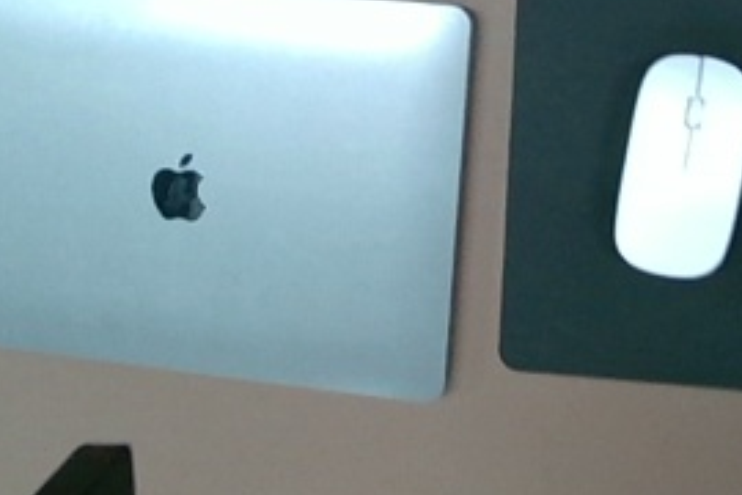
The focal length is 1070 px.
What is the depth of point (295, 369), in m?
0.58
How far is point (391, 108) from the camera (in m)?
0.55
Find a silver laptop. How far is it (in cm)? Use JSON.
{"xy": [185, 177], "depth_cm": 57.0}
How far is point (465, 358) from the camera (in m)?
0.57
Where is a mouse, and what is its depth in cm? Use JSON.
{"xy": [685, 163], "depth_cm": 53.3}
